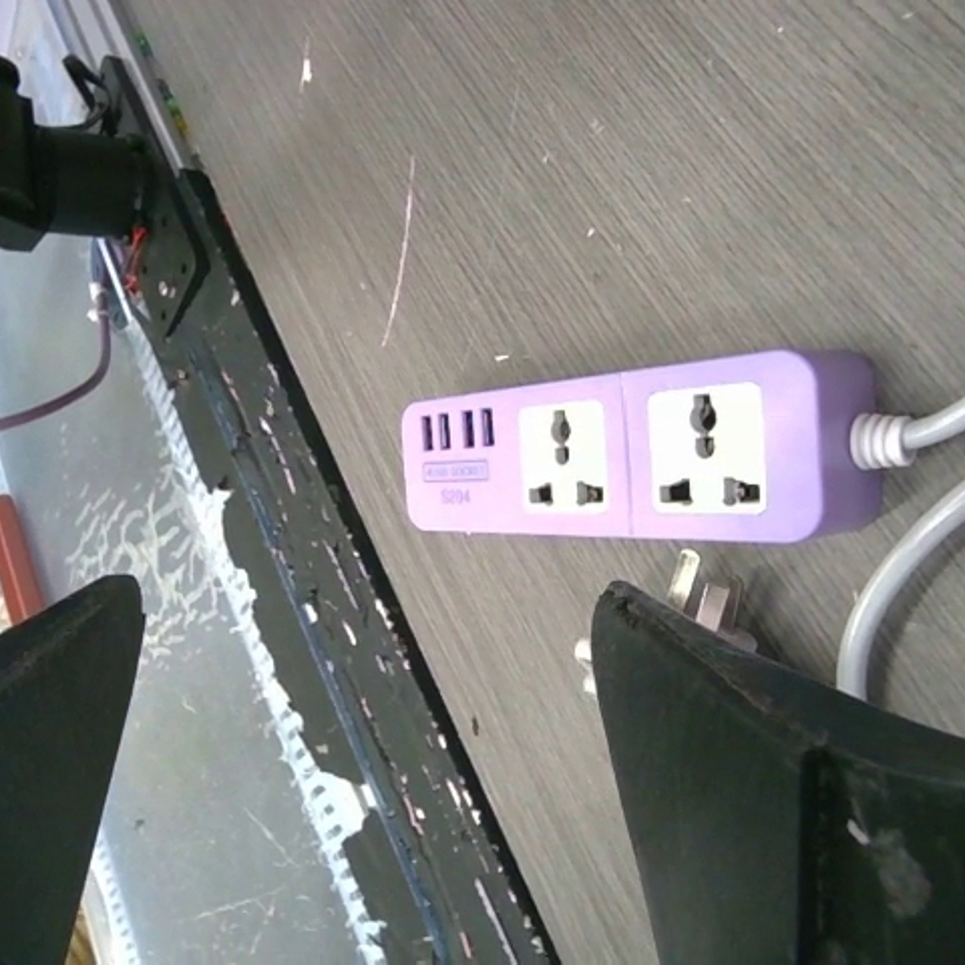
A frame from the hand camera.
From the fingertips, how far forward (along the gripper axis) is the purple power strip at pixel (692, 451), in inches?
3 in ahead.
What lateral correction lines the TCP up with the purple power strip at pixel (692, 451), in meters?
About 0.09 m to the right.
